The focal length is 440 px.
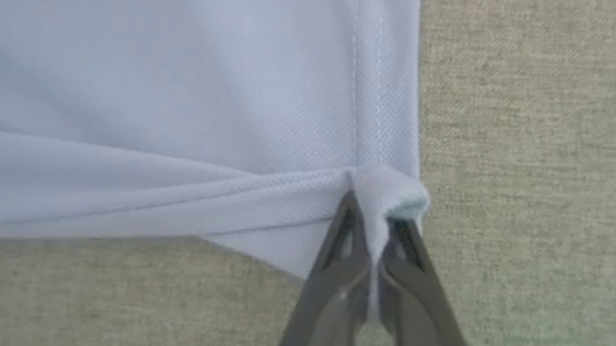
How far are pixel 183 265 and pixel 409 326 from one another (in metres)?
0.06

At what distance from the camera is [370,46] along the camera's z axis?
10.7cm

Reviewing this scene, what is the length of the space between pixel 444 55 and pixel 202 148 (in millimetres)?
64

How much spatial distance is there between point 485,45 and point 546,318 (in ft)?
0.21

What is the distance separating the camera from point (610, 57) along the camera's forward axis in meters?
0.10

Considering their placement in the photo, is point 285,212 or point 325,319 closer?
point 325,319

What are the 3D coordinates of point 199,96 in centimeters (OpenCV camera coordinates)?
(-2.7, -1.9, 11.4)

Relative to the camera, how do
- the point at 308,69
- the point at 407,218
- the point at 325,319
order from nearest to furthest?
the point at 325,319 < the point at 407,218 < the point at 308,69

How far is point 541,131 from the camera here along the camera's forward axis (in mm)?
98

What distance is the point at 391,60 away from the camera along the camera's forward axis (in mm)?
106

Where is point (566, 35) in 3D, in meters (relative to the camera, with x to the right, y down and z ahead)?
(0.064, -0.034, 0.100)

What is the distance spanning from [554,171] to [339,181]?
50mm

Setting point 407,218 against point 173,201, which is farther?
point 173,201

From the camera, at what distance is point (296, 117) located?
0.355ft

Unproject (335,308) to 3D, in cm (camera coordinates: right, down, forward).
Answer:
(0.5, 2.2, 7.0)

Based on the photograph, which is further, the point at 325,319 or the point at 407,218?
the point at 407,218

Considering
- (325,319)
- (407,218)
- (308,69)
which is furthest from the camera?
(308,69)

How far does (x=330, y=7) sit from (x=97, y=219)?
0.261ft

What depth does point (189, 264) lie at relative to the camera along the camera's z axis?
0.11 m

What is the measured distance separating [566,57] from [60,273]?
13.7cm

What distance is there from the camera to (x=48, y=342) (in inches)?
4.57

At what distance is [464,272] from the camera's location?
0.10 m

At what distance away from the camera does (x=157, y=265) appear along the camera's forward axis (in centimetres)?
11.3
